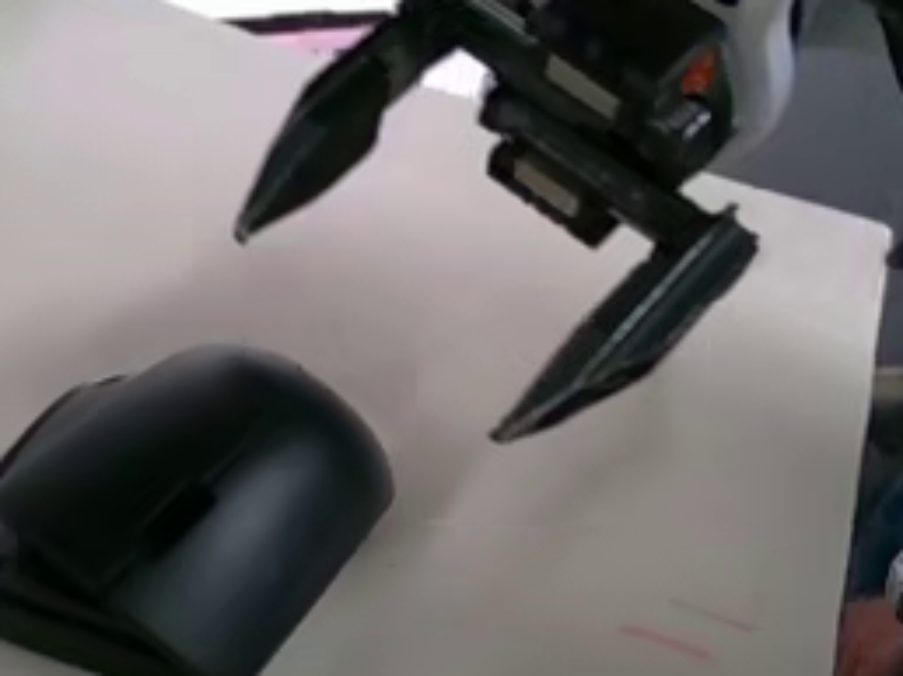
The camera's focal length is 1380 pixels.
**Question:** How wide should I open the fingers to get around the mouse?
**Answer:** Roughly 2.5 in

